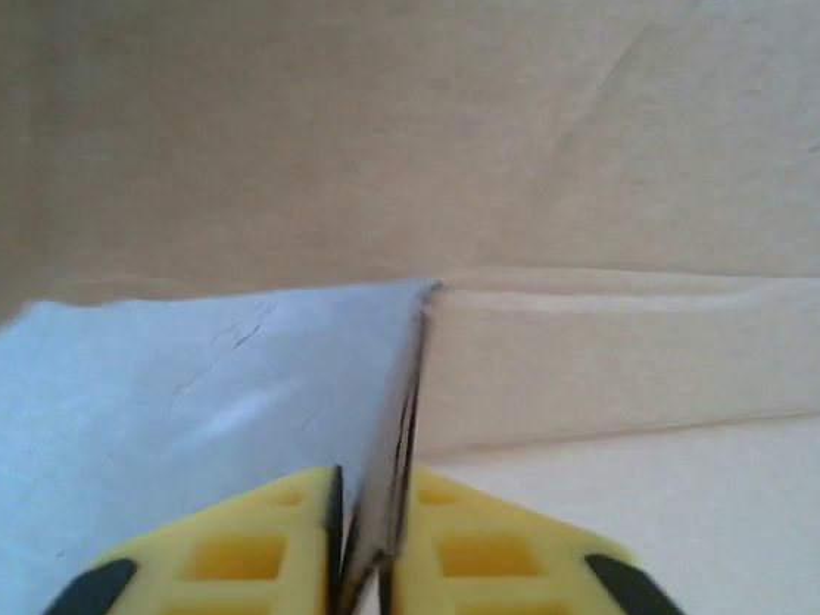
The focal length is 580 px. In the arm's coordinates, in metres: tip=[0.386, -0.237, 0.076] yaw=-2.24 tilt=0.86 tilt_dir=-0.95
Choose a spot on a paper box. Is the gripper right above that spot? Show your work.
Paper box: at (333, 102)
Spot straight below the gripper: (287, 498)
Gap right in the image ≈ 0.009 m
Gap up in the image ≈ 0.117 m
Image right, in the arm's axes = (cos(yaw), sin(yaw)) = (cos(-2.24), sin(-2.24)) = (-0.620, -0.784)
Image up, in the arm's axes = (-sin(yaw), cos(yaw)) = (0.784, -0.620)
Move = gap right × image right + gap up × image up = 0.009 × (-0.620, -0.784) + 0.117 × (0.784, -0.620) = (0.086, -0.080) m
New position = tip + move = (0.386, -0.237) + (0.086, -0.080) = (0.472, -0.317) m
Length of the move = √(0.086² + (-0.080)²) = 0.117 m
Lined up (within 0.02 m)? 0.117 ≥ 0.02, so no
